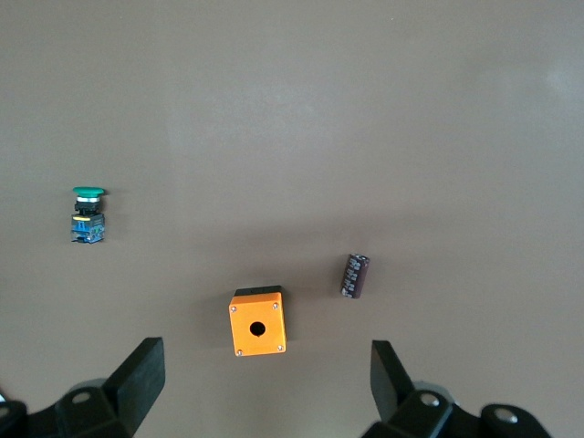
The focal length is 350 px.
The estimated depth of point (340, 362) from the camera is 571 mm.
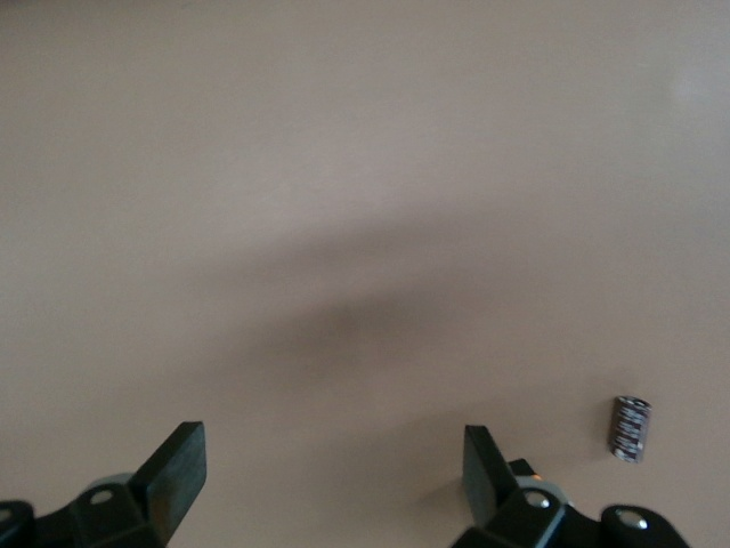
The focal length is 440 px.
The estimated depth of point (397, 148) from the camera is 415 mm.
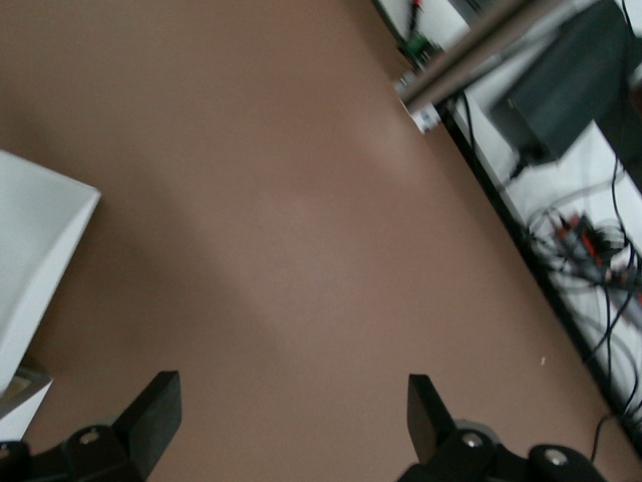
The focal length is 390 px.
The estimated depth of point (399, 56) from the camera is 545 mm.
